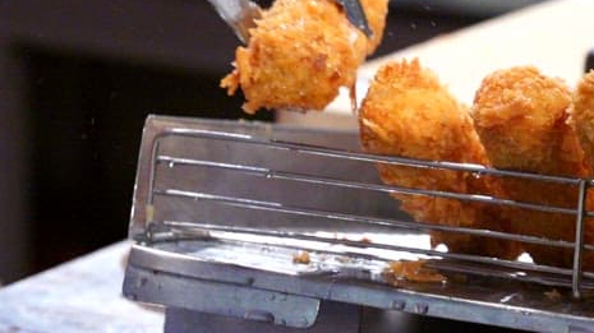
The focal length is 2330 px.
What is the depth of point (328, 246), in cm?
106.2
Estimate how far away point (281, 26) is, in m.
1.05
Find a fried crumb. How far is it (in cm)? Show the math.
Pixel: (415, 272)
Edge pixels: (388, 267), (445, 278)
Size in the image = sqrt((445 - 388)^2 + (278 - 267)^2) = 58 px
Physical size ≈ 2.5 cm
Depth = focal length * physical size / size in the image = 2330 * 2.5 / 58 = 100.4 cm
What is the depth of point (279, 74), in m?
1.04
